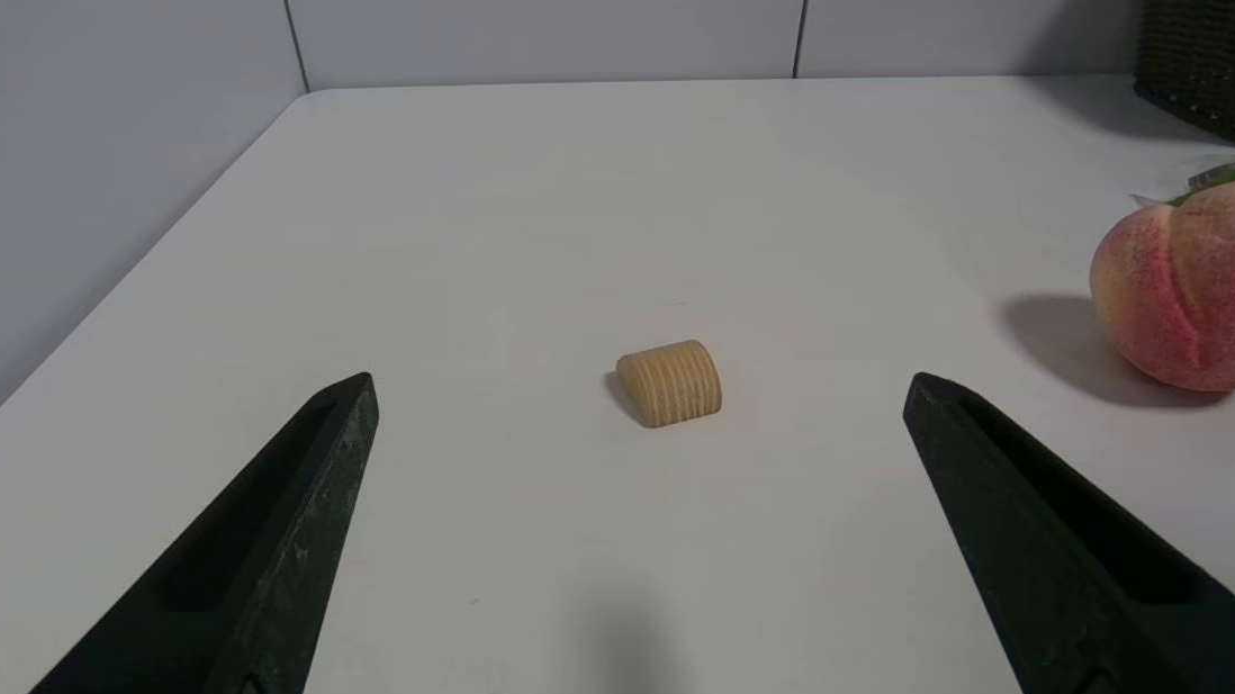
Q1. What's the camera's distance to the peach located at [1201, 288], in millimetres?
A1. About 267 millimetres

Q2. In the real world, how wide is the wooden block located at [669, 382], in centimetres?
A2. About 3.7 centimetres

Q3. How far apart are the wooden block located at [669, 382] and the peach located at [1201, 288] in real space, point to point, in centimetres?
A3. About 20.0 centimetres

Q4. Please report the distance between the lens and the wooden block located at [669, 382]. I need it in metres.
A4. About 0.290 metres

